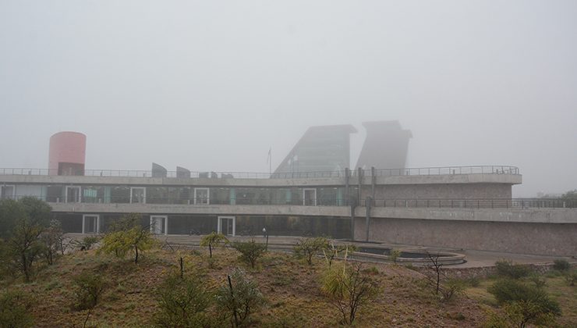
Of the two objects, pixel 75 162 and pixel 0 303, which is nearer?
pixel 0 303

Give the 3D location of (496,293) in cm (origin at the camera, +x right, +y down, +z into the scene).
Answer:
(867, 538, 1494)

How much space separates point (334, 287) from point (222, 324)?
4.45 meters

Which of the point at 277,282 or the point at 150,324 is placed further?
the point at 277,282

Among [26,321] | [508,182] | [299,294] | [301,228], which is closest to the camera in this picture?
[26,321]

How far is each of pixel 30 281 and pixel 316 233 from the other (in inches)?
1127

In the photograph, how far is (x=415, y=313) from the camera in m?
12.0

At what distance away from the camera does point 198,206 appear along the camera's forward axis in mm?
39781

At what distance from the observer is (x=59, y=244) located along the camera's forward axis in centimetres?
1855

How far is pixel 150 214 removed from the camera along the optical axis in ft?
132

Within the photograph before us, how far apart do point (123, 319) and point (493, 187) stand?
3302cm

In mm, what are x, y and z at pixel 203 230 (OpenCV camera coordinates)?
(-9642, 7598, 40812)

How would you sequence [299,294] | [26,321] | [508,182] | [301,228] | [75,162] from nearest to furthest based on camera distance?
[26,321]
[299,294]
[508,182]
[301,228]
[75,162]

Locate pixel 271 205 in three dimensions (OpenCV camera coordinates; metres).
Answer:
(-1.86, 4.53, 39.66)

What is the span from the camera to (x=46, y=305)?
11703 mm

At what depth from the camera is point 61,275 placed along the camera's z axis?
575 inches

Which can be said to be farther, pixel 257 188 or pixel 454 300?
pixel 257 188

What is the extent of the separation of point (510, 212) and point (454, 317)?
20.6 m

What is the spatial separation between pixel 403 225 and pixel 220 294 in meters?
27.1

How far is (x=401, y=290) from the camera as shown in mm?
14117

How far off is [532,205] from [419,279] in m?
22.6

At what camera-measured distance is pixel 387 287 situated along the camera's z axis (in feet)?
47.1

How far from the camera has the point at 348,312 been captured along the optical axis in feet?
37.8
